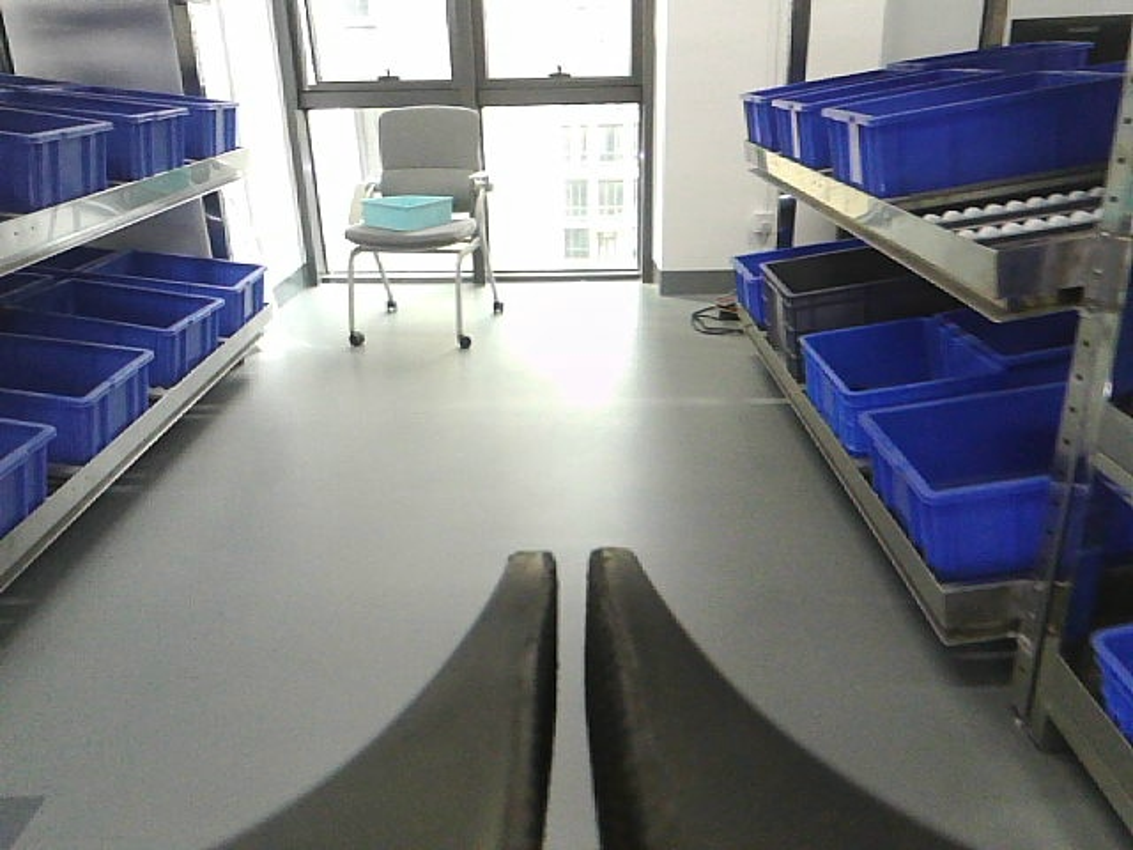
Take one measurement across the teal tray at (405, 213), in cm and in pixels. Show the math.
True size: about 35.8 cm
Edges: (362, 213), (452, 213)
Apparent size = 452 - 362 = 90 px
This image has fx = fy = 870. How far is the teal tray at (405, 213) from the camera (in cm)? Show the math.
Distance = focal length * true size / apparent size = 870 * 35.8 / 90 = 346.1 cm
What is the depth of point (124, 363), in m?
2.203
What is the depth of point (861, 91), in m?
2.371
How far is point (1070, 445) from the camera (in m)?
1.263
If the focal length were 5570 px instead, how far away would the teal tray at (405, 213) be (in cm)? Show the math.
Distance = focal length * true size / apparent size = 5570 * 35.8 / 90 = 2215.6 cm
